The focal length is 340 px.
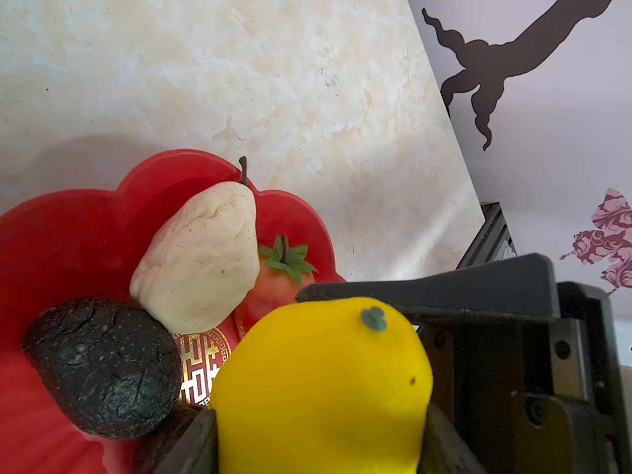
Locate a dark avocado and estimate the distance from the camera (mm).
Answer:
(106, 368), 158 mm

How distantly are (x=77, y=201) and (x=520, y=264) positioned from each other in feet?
0.630

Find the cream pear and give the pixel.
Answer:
[201, 257]

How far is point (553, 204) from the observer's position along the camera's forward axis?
602 mm

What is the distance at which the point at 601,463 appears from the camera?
0.324ft

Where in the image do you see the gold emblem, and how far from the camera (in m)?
(204, 363), 0.241 m

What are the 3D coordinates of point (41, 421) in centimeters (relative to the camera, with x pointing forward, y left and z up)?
(17.2, 14.1, -8.9)

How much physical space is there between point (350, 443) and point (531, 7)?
24.95 inches

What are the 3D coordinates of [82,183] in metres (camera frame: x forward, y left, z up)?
(0.209, 0.145, 0.031)

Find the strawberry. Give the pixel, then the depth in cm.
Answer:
[279,284], 22.8 cm

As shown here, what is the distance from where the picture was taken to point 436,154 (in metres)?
0.529

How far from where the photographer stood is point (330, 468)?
7.9 centimetres

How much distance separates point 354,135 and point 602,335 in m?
0.323

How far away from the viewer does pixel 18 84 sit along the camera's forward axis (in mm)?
194

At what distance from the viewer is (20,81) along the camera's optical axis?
195mm

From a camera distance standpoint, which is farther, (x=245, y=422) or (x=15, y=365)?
(x=15, y=365)

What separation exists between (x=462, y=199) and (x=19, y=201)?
55.7 centimetres

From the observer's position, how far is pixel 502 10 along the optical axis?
525 mm

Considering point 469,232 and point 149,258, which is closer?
point 149,258

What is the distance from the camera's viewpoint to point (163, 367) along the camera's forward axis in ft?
0.572

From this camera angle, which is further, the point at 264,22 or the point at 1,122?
the point at 264,22
